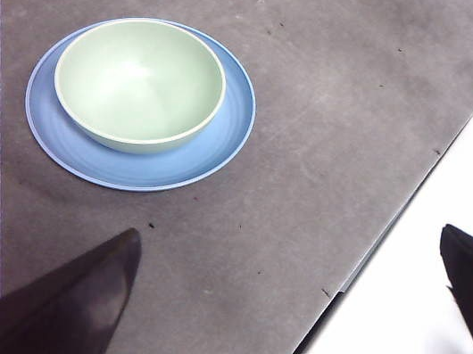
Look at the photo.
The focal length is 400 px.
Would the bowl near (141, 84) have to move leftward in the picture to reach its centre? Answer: No.
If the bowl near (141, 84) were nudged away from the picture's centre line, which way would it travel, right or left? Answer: Left.
